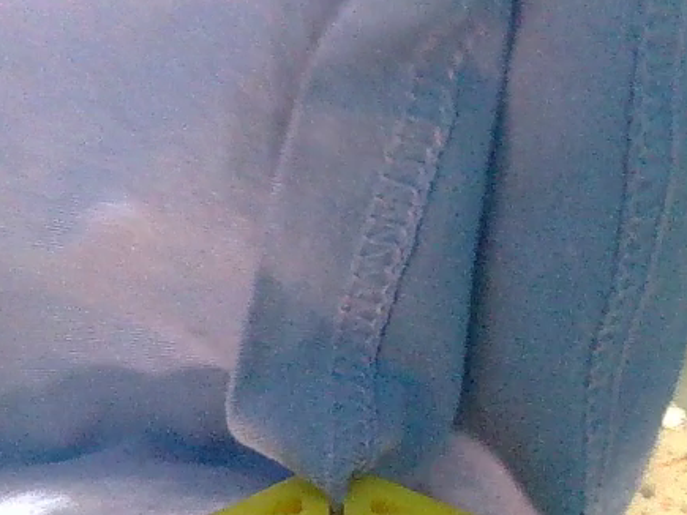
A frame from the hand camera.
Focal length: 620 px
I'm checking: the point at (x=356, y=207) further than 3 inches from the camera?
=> Yes
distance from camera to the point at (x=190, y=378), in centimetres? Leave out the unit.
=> 12.2
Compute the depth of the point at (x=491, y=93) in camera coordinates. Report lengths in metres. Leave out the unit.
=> 0.090
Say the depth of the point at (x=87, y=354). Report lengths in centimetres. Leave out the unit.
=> 12.5
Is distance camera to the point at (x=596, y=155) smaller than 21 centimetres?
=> Yes
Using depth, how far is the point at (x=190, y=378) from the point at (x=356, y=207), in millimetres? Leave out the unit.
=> 54
